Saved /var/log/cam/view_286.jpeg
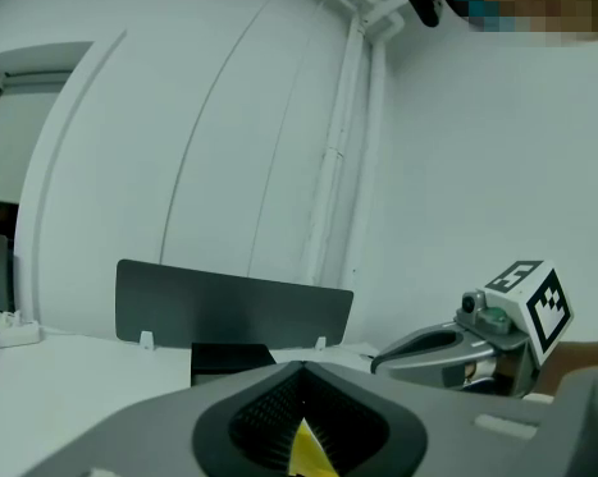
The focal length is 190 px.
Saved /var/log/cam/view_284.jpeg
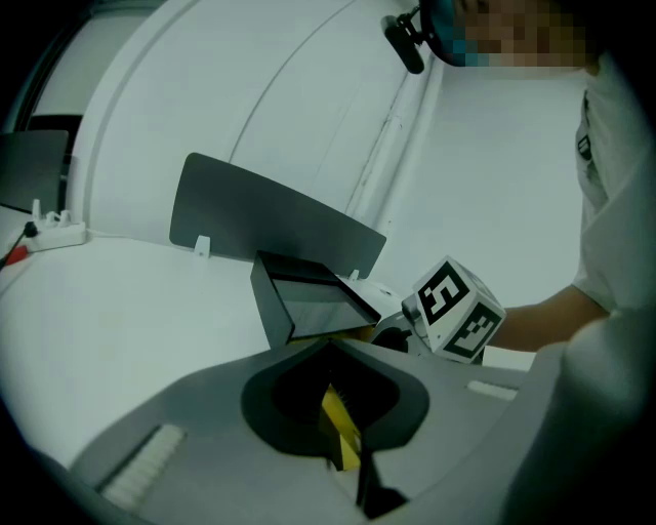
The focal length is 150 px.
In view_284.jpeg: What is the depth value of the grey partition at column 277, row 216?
425 mm
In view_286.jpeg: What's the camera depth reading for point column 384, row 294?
849 mm
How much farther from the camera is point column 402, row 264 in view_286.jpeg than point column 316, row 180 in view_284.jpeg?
250 mm
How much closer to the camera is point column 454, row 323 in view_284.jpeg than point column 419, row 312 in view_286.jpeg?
581 mm
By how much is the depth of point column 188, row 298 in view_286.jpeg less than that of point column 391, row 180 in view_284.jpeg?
283 mm
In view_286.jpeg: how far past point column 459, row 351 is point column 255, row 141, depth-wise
585 mm
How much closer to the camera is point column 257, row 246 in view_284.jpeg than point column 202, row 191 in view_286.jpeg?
182 mm
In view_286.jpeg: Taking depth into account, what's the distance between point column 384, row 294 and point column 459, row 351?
807 mm
